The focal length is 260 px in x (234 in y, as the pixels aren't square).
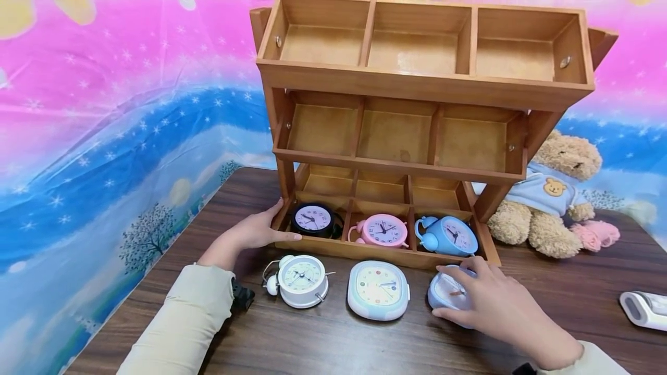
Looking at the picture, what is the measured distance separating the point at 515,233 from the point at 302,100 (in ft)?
1.656

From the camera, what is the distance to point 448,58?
0.371m

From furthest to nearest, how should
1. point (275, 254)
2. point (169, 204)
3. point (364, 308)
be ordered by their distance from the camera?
point (169, 204)
point (275, 254)
point (364, 308)

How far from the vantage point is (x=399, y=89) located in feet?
1.102

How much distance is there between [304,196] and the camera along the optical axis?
1.915 ft

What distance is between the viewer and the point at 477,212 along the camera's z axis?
0.546 metres

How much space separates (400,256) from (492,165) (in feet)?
0.779

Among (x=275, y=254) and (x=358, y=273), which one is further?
(x=275, y=254)

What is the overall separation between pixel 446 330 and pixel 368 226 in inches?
9.02

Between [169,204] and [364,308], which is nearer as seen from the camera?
[364,308]

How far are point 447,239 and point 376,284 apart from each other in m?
0.161

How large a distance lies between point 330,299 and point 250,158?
47.1cm

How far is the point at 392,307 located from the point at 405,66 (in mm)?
399

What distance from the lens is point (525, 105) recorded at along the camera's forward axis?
0.338 m

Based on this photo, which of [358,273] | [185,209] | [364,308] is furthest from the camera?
[185,209]

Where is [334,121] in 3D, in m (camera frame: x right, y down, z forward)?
(-0.007, -0.138, 0.477)

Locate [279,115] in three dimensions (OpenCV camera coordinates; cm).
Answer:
(-9.4, -13.2, 42.1)

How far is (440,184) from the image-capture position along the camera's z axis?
2.163 ft

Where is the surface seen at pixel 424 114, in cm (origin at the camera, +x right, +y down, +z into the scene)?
(15.5, -14.8, 46.8)

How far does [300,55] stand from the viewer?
1.229 feet

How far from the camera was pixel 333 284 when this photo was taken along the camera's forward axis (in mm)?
459

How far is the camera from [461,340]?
0.397m
